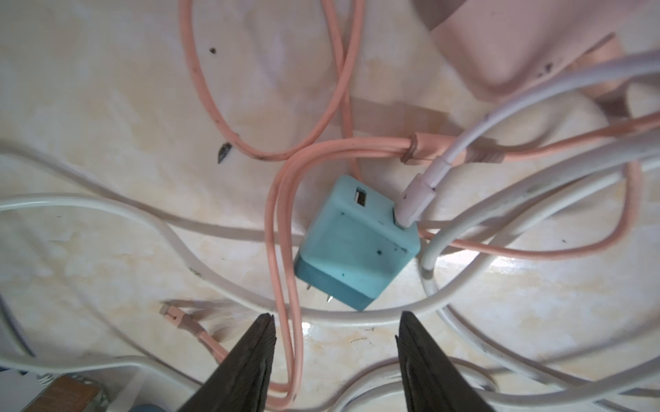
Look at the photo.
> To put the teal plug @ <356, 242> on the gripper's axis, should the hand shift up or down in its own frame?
up
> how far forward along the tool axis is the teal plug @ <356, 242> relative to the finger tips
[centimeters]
1.0
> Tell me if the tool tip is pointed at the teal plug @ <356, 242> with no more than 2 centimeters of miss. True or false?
false
